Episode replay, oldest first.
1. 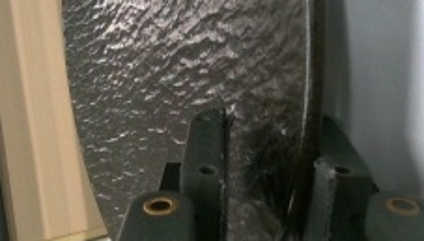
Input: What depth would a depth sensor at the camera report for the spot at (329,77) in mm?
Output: 89mm
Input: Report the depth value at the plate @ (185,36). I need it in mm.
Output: 134mm
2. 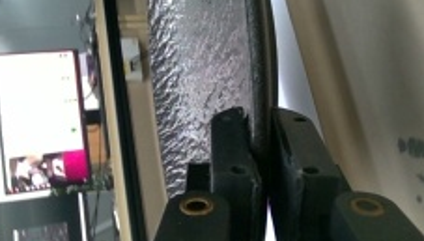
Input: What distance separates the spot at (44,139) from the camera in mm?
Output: 1723mm
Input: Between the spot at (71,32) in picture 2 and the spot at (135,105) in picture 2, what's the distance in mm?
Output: 2561mm
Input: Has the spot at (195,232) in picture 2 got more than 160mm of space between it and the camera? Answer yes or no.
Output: No
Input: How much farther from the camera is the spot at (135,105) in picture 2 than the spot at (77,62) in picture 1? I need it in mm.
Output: 1255mm
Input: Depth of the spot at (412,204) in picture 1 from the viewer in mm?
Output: 68mm
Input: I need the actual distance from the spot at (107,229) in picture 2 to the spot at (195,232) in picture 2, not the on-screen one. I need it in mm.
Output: 2092mm
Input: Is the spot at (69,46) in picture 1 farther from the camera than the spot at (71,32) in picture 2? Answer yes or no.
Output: No
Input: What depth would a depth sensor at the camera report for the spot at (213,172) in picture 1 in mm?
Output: 78mm
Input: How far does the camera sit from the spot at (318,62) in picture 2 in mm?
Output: 222mm
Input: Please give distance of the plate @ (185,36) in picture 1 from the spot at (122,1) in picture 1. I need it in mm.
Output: 66mm
